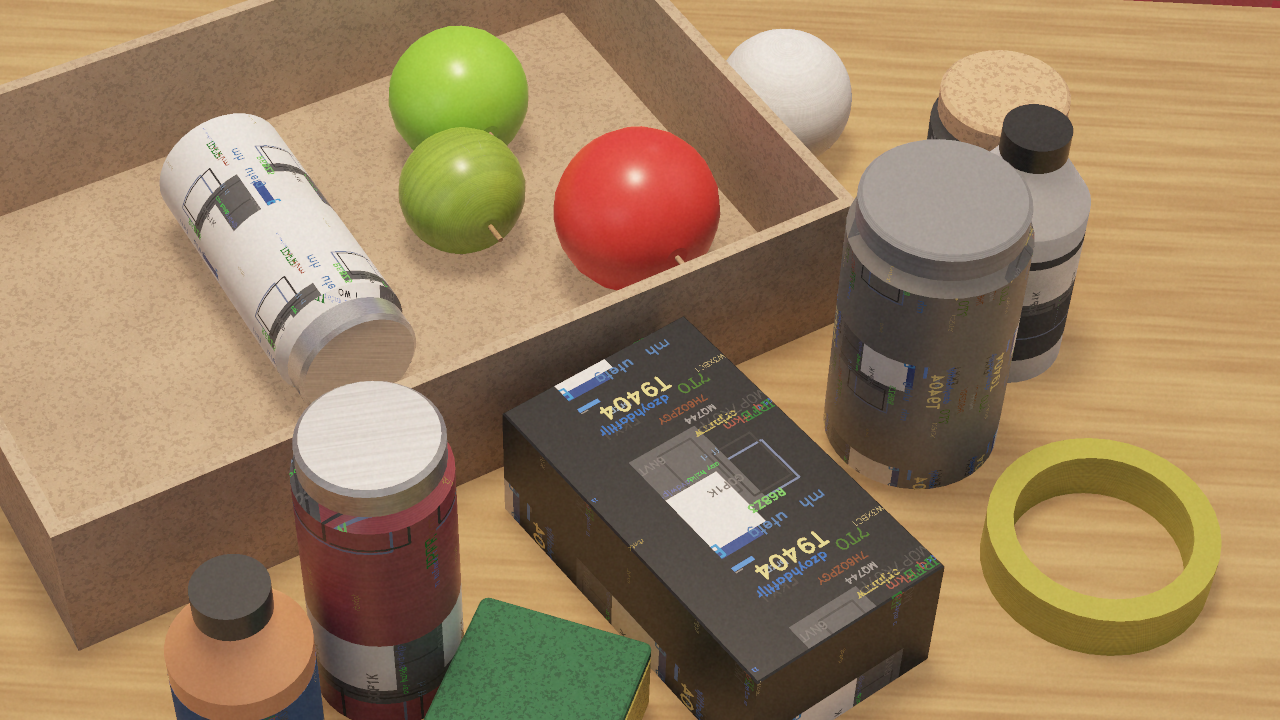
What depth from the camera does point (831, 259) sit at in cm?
111.3

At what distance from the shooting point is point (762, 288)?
1099 mm

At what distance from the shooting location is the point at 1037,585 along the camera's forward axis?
101.7cm

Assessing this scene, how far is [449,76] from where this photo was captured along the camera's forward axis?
3.807ft

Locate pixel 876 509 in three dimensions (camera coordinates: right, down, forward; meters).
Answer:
(0.095, 0.060, 0.991)

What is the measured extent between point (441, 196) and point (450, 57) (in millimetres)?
77

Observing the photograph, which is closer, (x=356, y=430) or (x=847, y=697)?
(x=356, y=430)

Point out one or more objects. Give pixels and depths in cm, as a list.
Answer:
- ball (798, 83): 117.1 cm
- jar (927, 312): 99.2 cm

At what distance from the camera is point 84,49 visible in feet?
4.155

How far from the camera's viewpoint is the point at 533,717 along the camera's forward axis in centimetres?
95.0

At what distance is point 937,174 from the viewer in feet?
3.296

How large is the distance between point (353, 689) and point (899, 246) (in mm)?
278

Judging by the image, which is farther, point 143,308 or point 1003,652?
point 143,308

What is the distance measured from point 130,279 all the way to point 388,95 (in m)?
0.173

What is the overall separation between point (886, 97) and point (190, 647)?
51.6cm

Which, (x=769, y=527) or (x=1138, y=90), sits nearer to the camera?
(x=769, y=527)

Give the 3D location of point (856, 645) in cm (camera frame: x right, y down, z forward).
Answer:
(8.5, 11.2, 96.7)

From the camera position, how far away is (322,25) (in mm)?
1207
